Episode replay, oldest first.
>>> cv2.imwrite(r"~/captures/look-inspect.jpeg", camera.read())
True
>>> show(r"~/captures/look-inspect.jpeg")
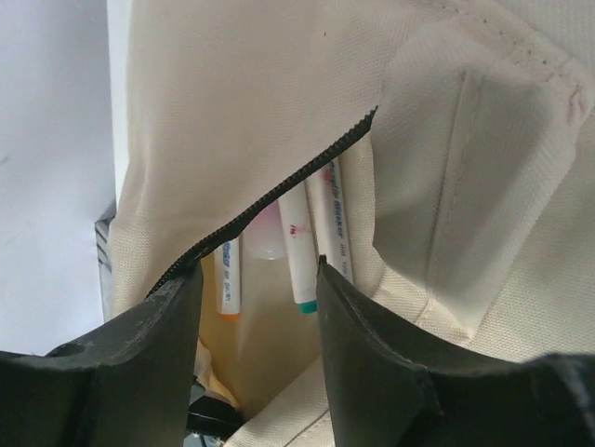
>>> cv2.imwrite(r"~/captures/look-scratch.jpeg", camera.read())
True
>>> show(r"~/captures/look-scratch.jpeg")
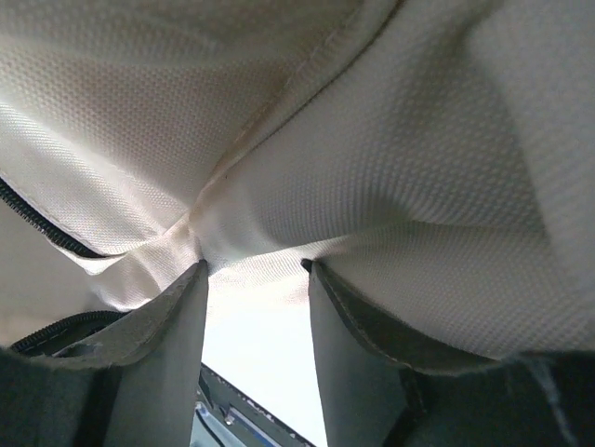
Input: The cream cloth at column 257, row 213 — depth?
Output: 12.7 cm
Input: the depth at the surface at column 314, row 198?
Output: 11.0 cm
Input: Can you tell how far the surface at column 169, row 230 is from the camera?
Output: 15.6 cm
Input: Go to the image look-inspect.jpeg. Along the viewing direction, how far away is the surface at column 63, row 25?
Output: 44.0 cm
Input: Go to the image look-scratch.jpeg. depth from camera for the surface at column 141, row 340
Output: 7.6 cm
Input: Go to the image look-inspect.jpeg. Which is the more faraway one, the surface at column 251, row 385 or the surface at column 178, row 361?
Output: The surface at column 251, row 385
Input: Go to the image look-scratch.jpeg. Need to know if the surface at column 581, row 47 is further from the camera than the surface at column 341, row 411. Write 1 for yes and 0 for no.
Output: 0
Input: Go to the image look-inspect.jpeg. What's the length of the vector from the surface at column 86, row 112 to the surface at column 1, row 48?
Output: 11.9 cm
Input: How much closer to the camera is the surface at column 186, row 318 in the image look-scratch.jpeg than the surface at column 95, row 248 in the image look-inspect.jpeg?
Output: 54.0 cm
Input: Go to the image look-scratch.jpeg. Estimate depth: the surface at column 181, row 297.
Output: 10.4 cm
